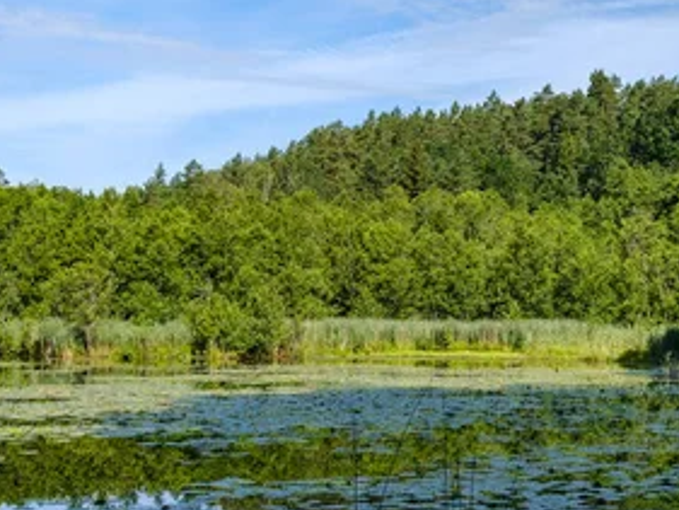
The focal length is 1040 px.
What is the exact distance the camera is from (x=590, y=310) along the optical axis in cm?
5946

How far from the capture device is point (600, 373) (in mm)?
29613

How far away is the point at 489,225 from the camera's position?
2903 inches

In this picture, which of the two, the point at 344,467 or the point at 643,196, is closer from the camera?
the point at 344,467

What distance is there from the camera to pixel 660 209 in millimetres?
76680

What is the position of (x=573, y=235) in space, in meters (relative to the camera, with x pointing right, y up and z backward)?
(15.33, 1.29, -67.11)

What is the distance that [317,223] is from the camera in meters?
67.2

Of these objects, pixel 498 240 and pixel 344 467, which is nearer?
pixel 344 467

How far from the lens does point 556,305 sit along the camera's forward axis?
199ft

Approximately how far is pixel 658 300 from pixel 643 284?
134 centimetres

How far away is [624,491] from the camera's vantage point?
852 cm

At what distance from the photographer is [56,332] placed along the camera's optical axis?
38.4m

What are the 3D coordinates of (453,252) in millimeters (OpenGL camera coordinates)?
(7089, 154, -64625)

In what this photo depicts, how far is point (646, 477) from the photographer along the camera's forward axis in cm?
928

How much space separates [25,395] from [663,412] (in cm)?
1146

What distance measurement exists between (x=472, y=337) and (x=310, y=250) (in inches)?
676

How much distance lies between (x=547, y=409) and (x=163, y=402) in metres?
6.59

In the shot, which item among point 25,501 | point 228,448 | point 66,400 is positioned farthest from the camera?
point 66,400

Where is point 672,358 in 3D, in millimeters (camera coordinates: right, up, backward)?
(11743, -3650, -35617)

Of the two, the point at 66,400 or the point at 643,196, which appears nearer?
the point at 66,400

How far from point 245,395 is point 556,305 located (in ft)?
142

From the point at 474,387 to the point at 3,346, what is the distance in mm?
23172

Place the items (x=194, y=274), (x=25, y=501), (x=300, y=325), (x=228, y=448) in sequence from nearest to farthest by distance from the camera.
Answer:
(x=25, y=501)
(x=228, y=448)
(x=300, y=325)
(x=194, y=274)
